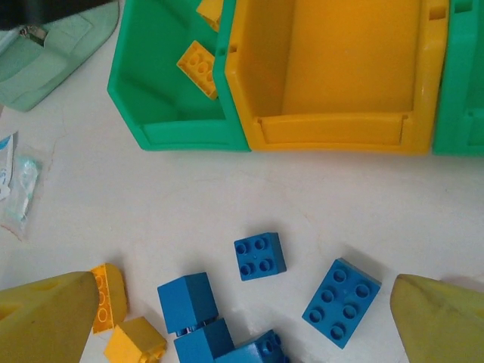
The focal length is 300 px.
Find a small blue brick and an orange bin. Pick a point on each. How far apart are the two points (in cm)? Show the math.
Small blue brick: at (258, 252), depth ≈ 22.9 cm
Orange bin: at (325, 73), depth ≈ 24.2 cm
Offset in the image plane ≈ 15.4 cm
Depth offset = 24.2 - 22.9 = 1.3 cm
Distance = √(offset in the image plane² + depth offset²) = √(15.4² + 1.3²) = 15.5 cm
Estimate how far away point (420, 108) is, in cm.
15.9
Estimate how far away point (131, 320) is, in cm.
28.2
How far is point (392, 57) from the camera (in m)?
0.220
